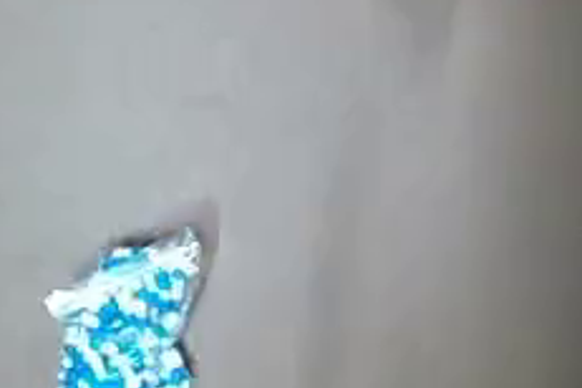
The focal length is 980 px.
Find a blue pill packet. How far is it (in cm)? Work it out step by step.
Location: (129, 321)
Edges: (56, 317), (187, 317)
Size in the image = 187 − 56 = 131 px
Real size ≈ 8.1 cm
Depth = focal length × real size ÷ size in the image = 980 × 8.1 ÷ 131 = 60.6 cm
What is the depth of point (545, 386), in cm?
61.5
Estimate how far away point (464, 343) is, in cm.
61.1
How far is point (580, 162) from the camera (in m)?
0.580
